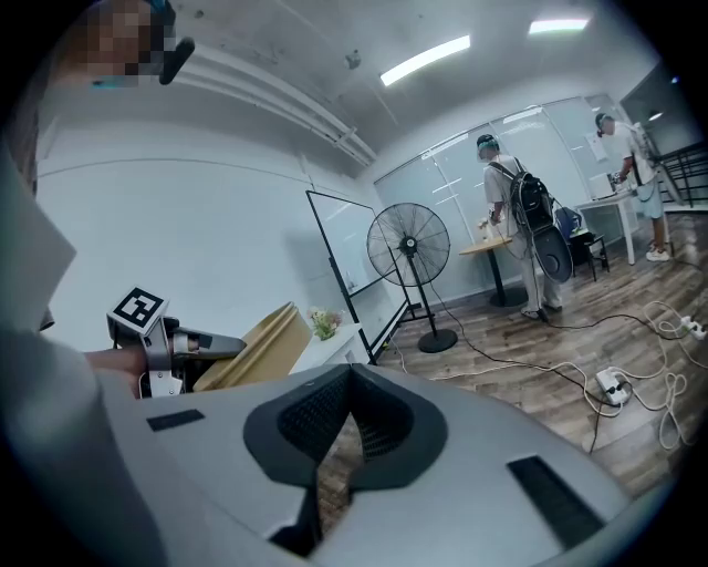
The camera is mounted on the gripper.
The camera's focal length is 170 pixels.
the surface at x=396, y=194 depth (from camera) ... 2.61 m
camera range to the surface at x=465, y=235 ... 2.24 m
the surface at x=464, y=187 distance from the surface at x=415, y=157 ... 0.92 m
distance between the surface at x=465, y=235 and the surface at x=333, y=158 ... 2.51 m
depth reading for the surface at x=409, y=322 ... 2.37 m
measured distance the surface at x=396, y=194 to the surface at x=409, y=322 ... 2.09 m
